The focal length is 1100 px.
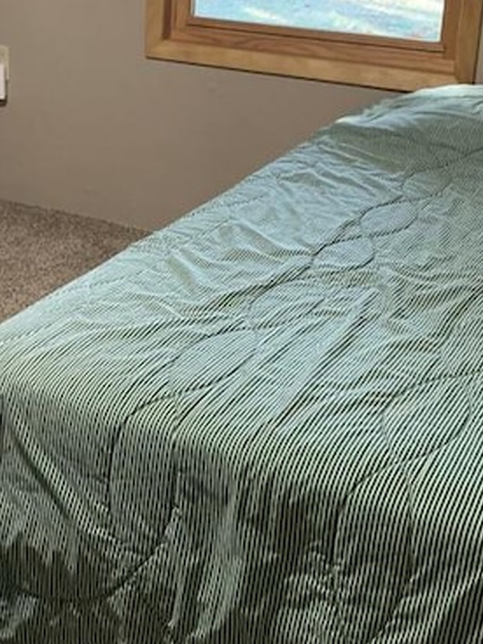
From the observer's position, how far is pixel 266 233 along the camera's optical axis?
77.8 inches

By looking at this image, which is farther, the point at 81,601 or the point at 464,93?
the point at 464,93

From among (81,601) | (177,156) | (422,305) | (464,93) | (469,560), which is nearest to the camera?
(469,560)

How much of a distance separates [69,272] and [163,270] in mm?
1468

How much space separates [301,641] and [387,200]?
3.52 feet

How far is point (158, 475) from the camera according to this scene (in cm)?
139

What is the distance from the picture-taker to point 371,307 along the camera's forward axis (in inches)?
67.5

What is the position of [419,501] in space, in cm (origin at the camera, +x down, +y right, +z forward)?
(20, 20, 128)

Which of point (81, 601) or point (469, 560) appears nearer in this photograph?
point (469, 560)

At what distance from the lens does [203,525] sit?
1379 millimetres

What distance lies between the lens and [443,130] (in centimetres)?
260

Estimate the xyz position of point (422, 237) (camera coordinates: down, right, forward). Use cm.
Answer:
(-16, 32, 202)

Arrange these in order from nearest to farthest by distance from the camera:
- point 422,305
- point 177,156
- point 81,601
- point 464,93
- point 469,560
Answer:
point 469,560
point 81,601
point 422,305
point 464,93
point 177,156

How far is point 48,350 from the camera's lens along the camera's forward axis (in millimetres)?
1520

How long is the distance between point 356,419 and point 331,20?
2.10 metres

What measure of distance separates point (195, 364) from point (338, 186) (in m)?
0.88

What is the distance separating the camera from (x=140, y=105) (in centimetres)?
346

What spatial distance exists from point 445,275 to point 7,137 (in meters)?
2.23

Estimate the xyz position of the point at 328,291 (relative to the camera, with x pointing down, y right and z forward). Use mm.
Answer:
(-50, 135, 1764)

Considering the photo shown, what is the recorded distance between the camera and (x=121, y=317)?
5.31 ft

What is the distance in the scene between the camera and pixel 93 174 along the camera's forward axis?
11.8 feet

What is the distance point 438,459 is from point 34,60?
2.61m
